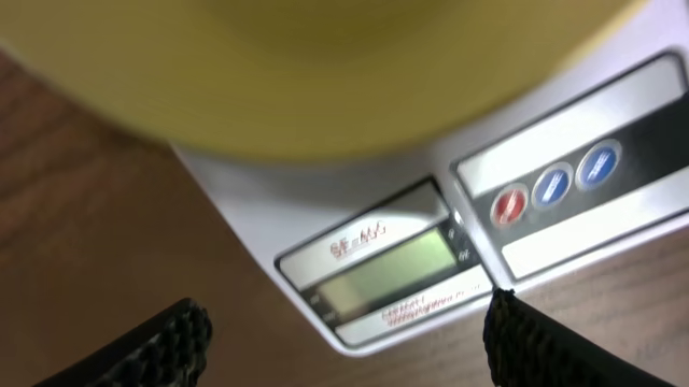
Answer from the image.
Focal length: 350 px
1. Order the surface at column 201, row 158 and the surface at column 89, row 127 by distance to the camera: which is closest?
The surface at column 201, row 158
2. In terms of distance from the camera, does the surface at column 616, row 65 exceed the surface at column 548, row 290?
No
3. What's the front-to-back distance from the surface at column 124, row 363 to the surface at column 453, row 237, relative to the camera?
6.2 centimeters
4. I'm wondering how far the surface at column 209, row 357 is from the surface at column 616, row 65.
20.9 centimeters
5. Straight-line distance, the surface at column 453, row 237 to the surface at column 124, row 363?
10.0 centimeters
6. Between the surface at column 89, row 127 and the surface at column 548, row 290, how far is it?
20.5 centimeters
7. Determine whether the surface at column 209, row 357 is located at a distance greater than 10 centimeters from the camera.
Yes
